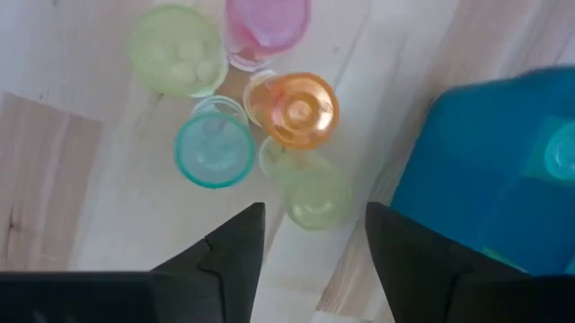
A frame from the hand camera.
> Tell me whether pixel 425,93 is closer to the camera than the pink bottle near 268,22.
no
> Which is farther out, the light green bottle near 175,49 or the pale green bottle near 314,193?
the pale green bottle
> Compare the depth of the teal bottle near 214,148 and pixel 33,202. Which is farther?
pixel 33,202
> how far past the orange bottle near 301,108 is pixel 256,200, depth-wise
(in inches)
2.8 in
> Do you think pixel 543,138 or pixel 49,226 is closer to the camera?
pixel 543,138
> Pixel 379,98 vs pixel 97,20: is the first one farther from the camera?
yes
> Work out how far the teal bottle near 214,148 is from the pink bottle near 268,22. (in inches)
1.4 in
